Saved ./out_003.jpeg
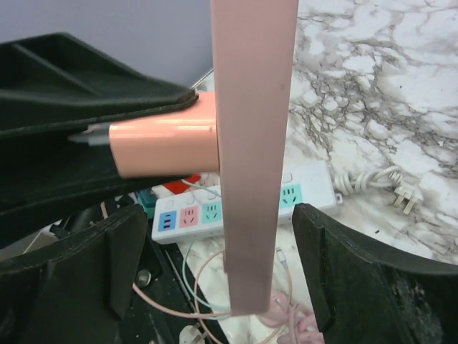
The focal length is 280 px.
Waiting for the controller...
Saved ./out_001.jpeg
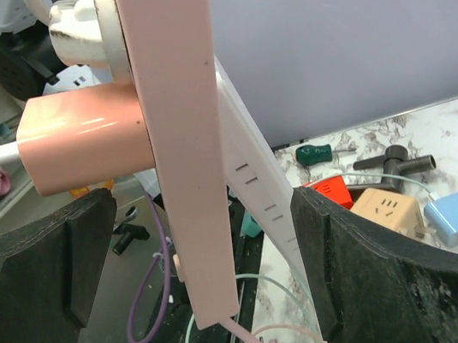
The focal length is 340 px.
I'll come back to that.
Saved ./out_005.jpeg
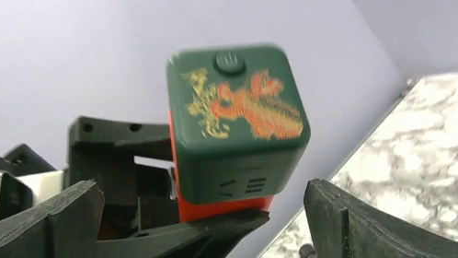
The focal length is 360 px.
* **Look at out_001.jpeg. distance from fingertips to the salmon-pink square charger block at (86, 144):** 5.7 centimeters
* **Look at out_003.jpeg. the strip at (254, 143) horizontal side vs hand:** right
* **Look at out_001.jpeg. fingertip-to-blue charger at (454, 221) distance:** 32.0 centimeters
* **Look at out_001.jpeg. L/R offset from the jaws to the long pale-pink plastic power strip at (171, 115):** 1.0 centimeters to the left
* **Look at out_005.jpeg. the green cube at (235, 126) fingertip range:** 2.9 centimeters
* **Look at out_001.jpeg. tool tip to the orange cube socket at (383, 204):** 28.8 centimeters
